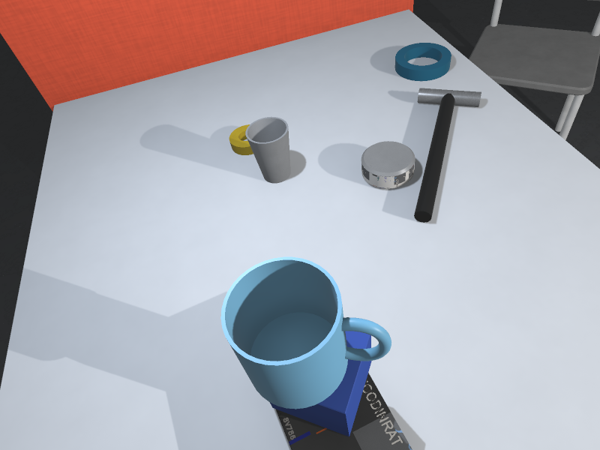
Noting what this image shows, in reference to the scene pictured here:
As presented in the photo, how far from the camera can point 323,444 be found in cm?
40.2

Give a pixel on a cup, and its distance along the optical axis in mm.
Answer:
(271, 151), 672 mm

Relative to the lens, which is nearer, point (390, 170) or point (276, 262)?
point (276, 262)

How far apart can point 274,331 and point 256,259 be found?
23.7 cm

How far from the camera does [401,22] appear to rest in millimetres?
1052

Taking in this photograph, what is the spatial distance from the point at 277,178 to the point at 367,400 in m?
0.406

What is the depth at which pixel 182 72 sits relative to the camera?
1.034 m

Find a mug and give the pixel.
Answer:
(292, 326)

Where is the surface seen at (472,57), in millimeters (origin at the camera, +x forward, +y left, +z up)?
(1699, -684, 663)

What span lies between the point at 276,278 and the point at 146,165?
54.5cm

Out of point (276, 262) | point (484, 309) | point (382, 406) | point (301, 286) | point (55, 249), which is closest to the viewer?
point (276, 262)

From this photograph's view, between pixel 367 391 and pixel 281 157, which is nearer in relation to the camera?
pixel 367 391

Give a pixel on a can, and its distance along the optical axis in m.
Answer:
(388,165), 0.675 m

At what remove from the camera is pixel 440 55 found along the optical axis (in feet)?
2.944

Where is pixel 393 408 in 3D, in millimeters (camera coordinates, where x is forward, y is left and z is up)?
(472, -103, -201)

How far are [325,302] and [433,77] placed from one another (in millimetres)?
662

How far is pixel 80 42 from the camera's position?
36.76 inches

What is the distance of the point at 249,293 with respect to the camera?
36.2cm

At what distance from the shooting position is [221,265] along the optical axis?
2.077ft

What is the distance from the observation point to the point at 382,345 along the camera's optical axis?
0.329m
